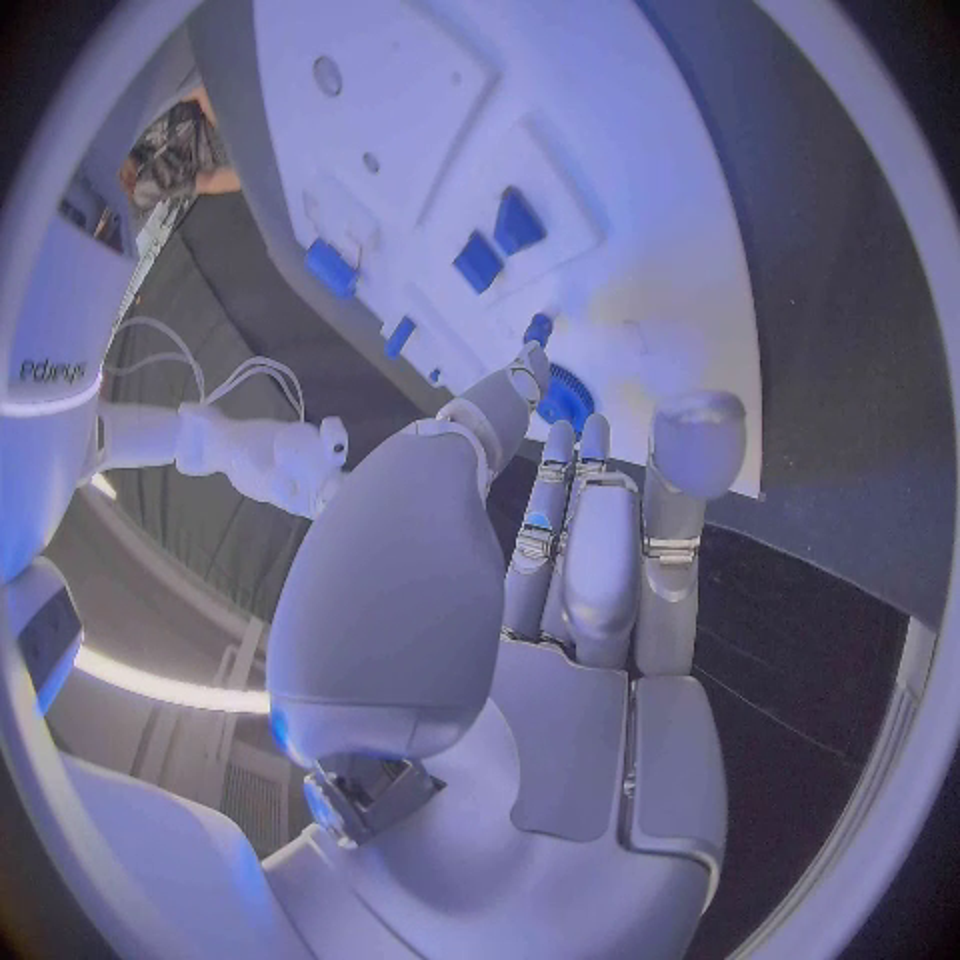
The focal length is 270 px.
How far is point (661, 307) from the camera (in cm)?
10.1
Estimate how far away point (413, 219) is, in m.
0.138
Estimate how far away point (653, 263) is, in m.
0.087
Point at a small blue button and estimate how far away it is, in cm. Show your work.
Position in the image: (479, 261)
Edge pixels: (463, 248), (493, 278)
Size in the image = √((493 - 463)² + (278 - 248)²) = 42 px
Physical size ≈ 2.1 cm
Distance = focal length · physical size / size in the image = 270 · 2.1 / 42 = 13.5 cm
